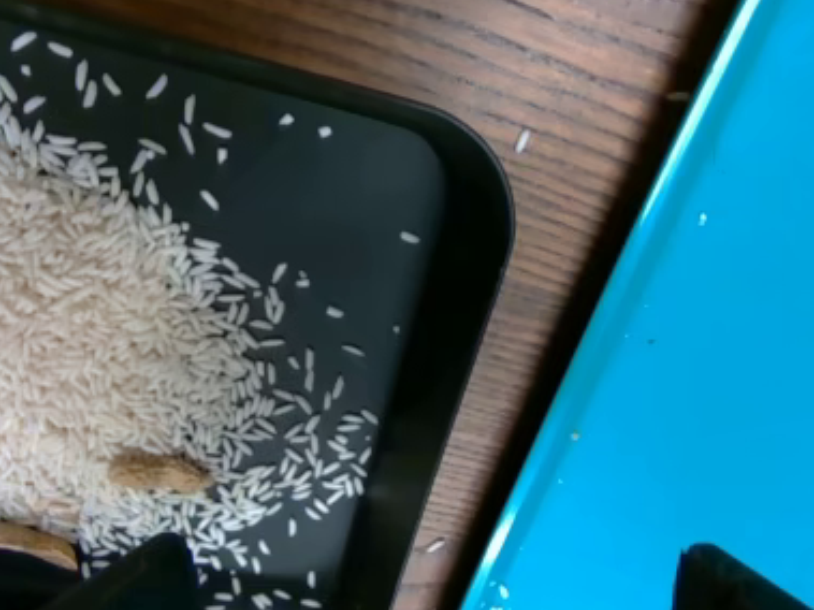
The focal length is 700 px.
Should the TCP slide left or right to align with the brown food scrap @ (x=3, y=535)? left
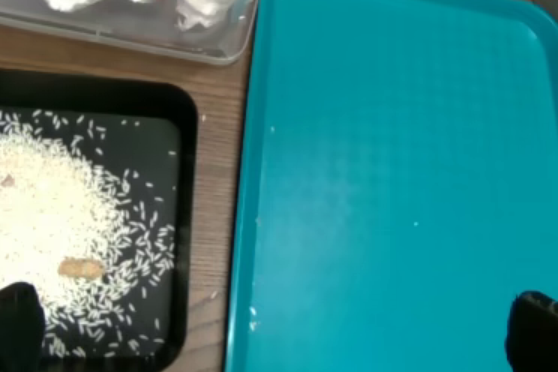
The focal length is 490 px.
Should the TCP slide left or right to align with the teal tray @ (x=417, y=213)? right
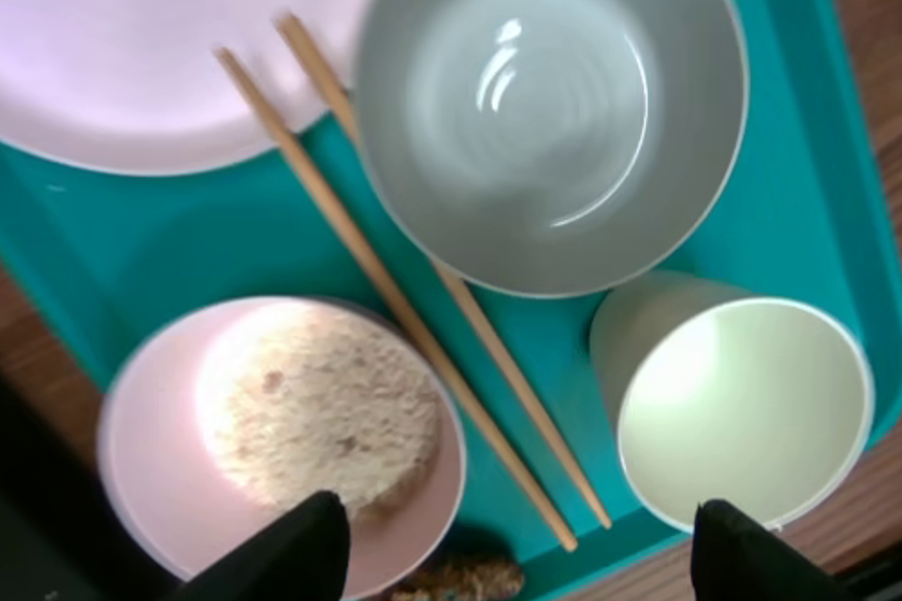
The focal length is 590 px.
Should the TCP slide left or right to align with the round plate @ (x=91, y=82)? left
